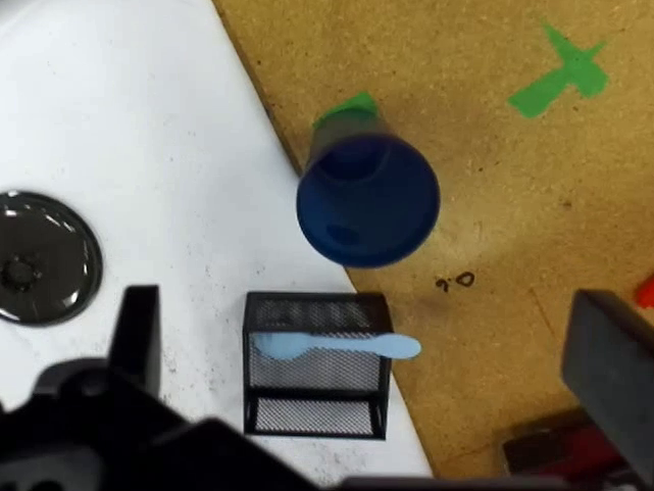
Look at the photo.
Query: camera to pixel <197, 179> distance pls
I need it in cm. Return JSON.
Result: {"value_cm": 57.4}
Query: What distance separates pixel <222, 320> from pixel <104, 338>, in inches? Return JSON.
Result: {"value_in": 4.2}
